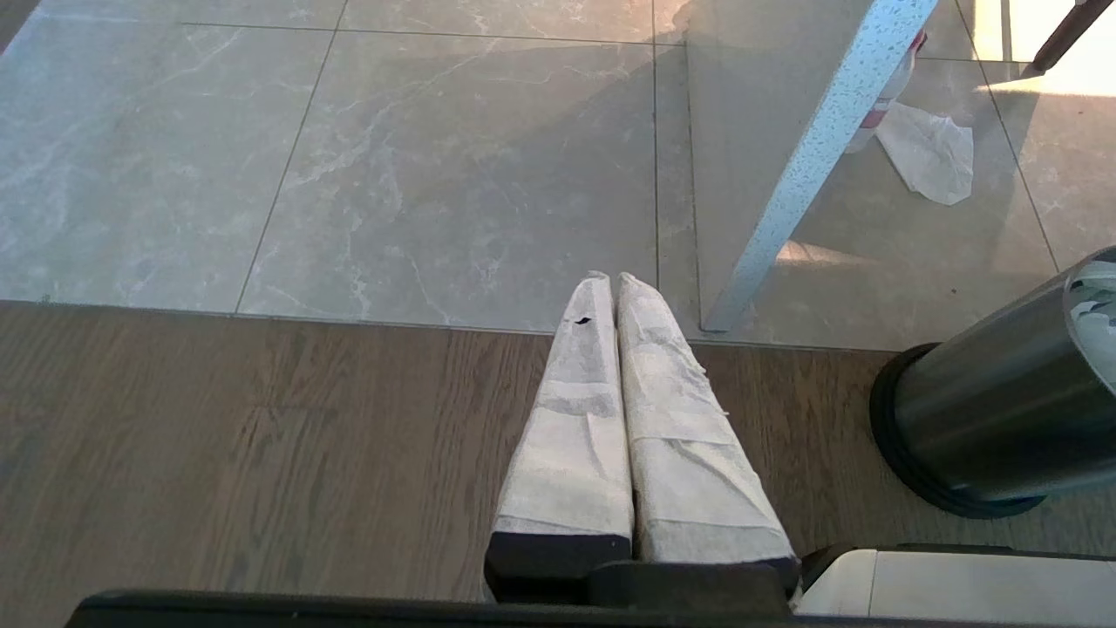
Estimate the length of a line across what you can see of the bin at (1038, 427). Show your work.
Real size ≈ 18.6 cm
Opposite edges: (982, 320), (1069, 487)
Size in the image = √((1069 − 982)² + (487 − 320)²) = 188 px
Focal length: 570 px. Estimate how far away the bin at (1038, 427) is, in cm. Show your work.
Distance = focal length × real size / size in the image = 570 × 18.6 / 188 = 56.4 cm
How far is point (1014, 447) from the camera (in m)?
0.575
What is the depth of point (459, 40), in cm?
107.3
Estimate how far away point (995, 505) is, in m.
0.682
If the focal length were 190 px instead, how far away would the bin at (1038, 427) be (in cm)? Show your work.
Distance = focal length × real size / size in the image = 190 × 18.6 / 188 = 18.8 cm
